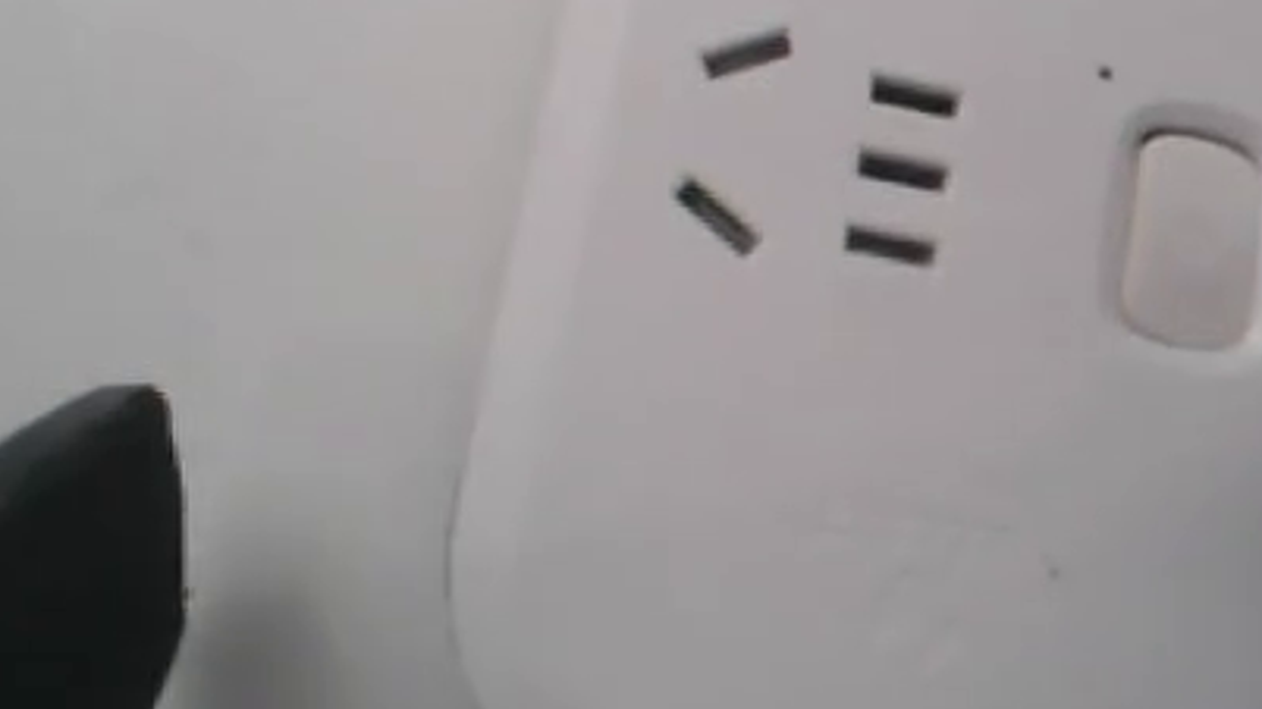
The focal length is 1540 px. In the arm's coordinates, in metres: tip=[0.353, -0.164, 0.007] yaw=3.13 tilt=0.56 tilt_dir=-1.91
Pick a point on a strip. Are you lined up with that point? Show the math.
Strip: pixel (959, 271)
Going straight down, the gripper lands at: (785, 552)
Gap right in the picture ~ 0.015 m
Gap up in the picture ~ 0.022 m
Picture right, in the arm's axes = (cos(yaw), sin(yaw)) = (cos(3.13), sin(3.13)) = (-1.000, 0.012)
Picture up, in the arm's axes = (-sin(yaw), cos(yaw)) = (-0.012, -1.000)
Move = gap right * picture right + gap up * picture up = 0.015 * (-1.000, 0.012) + 0.022 * (-0.012, -1.000) = (-0.015, -0.022) m
Target = tip + move = (0.353, -0.164) + (-0.015, -0.022) = (0.338, -0.186) m
Length of the move = sqrt((-0.015)**2 + (-0.022)**2) = 0.027 m
Lined up (within 0.02 m)? 0.027 >= 0.02, so no
